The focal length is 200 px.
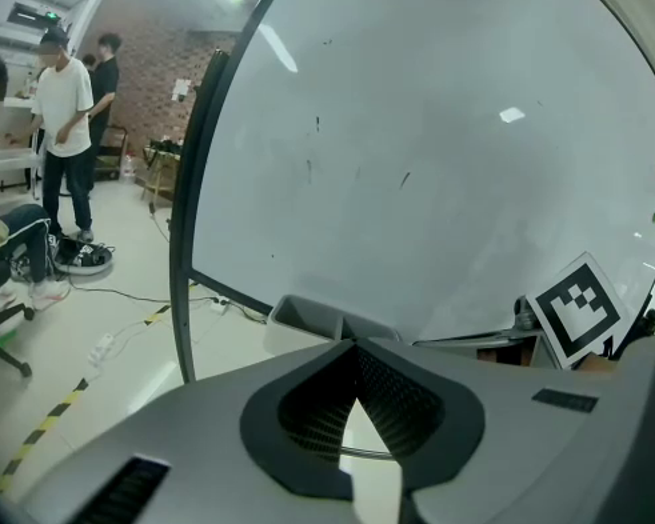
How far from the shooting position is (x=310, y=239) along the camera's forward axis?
254mm

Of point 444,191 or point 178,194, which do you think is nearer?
point 444,191

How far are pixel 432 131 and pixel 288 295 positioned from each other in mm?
276

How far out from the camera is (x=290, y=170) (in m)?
0.23

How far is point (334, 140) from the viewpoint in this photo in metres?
0.21

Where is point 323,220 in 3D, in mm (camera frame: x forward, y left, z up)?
(242, 5, 50)

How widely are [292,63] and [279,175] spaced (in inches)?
5.69

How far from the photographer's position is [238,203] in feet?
0.84

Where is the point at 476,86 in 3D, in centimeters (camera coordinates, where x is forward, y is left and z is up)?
(14.4, -17.2, 20.8)

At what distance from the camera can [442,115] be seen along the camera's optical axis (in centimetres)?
16.9

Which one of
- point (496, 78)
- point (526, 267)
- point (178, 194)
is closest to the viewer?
point (496, 78)

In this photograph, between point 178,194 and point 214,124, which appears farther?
point 178,194

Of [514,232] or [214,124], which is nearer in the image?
[514,232]

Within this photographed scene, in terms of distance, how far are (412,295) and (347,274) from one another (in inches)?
3.67

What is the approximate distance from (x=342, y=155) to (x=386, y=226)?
98 millimetres

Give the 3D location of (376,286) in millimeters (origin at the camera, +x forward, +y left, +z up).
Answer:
(259, -64, -32)

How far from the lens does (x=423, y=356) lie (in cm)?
7.7

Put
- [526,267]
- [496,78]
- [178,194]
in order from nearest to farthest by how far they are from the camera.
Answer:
[496,78] → [526,267] → [178,194]

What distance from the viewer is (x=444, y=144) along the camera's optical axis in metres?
0.18

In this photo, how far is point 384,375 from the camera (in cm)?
7.5

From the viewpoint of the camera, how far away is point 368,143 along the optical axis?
19.9cm

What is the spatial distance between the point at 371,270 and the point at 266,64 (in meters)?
0.30

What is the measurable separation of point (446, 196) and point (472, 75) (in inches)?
6.35
